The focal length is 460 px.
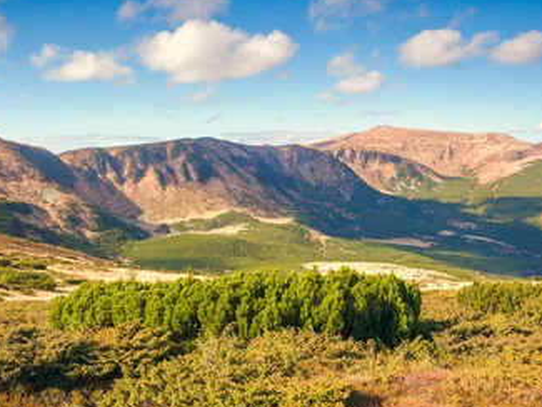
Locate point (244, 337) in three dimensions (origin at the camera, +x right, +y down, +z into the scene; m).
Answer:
(-1.34, 6.65, 21.83)

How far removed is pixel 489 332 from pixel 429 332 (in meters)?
3.15

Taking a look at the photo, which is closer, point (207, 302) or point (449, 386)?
point (449, 386)

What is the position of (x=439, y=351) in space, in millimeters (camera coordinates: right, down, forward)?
(7590, 6789, 20792)

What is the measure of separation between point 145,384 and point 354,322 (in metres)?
15.1

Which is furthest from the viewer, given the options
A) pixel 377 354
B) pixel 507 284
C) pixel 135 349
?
pixel 507 284

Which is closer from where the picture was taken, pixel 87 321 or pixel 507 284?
pixel 87 321

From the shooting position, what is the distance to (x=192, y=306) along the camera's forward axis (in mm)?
22165

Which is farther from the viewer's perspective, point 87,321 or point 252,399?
point 87,321

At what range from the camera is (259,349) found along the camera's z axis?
57.4 ft

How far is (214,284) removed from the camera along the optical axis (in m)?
23.5

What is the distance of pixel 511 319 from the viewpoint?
29.8 meters

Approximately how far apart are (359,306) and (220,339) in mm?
8318

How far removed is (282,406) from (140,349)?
8.98 m

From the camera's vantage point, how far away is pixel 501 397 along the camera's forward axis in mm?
12024

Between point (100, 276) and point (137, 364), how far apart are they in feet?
192

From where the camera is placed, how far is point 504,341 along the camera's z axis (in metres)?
22.4

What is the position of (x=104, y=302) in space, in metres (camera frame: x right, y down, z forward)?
(-8.90, 5.35, 23.41)

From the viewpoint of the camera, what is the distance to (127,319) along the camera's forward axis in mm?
22270

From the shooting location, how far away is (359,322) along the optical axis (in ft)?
78.8

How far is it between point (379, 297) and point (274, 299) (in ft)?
22.0

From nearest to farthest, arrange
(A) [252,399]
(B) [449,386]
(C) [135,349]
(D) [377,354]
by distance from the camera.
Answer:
1. (A) [252,399]
2. (B) [449,386]
3. (C) [135,349]
4. (D) [377,354]

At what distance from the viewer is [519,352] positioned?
62.6ft
